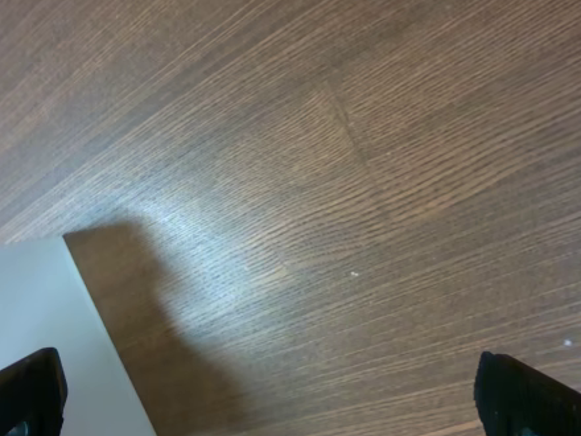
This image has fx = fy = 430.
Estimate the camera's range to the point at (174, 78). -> Looks like 0.30 m.
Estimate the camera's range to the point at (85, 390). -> Looks like 0.30 m.
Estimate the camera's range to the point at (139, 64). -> Looks like 0.31 m.
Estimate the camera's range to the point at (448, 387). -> Looks like 0.26 m.
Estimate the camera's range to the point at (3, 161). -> Looks like 0.36 m.
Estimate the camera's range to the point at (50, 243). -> Looks like 0.34 m.
